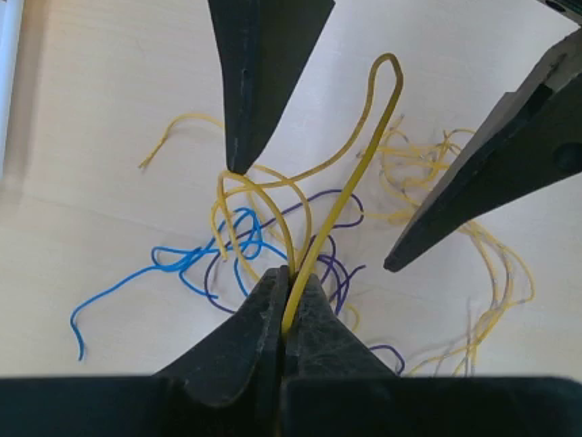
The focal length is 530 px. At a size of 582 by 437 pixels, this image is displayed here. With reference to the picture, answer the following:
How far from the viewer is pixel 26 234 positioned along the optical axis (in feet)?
1.089

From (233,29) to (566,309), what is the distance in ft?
0.924

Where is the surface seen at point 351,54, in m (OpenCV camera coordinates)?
(0.038, -0.103, 0.332)

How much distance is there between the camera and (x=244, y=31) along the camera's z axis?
12.0 cm

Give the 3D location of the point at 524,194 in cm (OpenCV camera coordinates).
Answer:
(5.0, -0.5, 11.0)

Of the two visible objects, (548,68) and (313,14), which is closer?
(548,68)

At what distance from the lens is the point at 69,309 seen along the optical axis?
0.327 m

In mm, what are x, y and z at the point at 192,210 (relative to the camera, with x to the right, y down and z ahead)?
(-60, -5, 329)

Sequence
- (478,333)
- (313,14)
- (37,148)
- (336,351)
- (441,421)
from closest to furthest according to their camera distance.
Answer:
(441,421) < (336,351) < (313,14) < (478,333) < (37,148)

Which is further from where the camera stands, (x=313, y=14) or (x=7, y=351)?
(x=7, y=351)

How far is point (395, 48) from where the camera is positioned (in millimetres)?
332

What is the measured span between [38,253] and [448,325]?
25.5 centimetres

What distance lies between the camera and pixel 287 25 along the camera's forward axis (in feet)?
0.432

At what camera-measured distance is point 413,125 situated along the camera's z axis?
12.87 inches

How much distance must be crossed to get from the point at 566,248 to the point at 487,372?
0.090 m

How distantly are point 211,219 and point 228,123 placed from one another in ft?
0.594

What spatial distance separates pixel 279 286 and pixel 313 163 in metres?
0.208

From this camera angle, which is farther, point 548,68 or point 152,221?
point 152,221

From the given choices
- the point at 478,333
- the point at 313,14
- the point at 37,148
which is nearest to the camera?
the point at 313,14

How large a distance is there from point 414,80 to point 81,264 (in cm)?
23.5

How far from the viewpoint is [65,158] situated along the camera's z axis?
33.5cm

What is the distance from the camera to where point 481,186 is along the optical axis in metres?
0.115

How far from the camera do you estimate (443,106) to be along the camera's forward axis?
1.073ft
